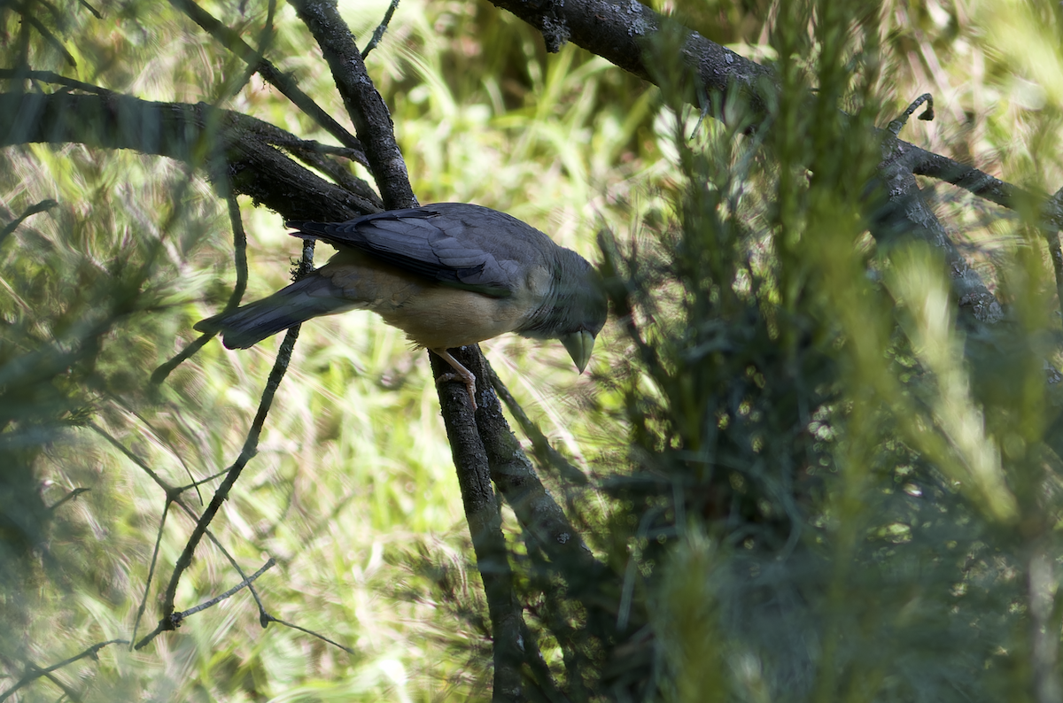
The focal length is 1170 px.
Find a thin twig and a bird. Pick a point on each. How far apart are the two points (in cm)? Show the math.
Thin twig: at (241, 458), depth ≈ 44.2 cm
Bird: at (437, 282), depth ≈ 57.4 cm
Offset across the image ≈ 9.7 cm
Depth offset = 57.4 − 44.2 = 13.2 cm
Distance = √(offset across the image² + depth offset²) = √(9.7² + 13.2²) = 16.4 cm
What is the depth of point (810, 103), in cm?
27.7
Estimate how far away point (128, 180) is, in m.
0.310
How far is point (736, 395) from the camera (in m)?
0.272
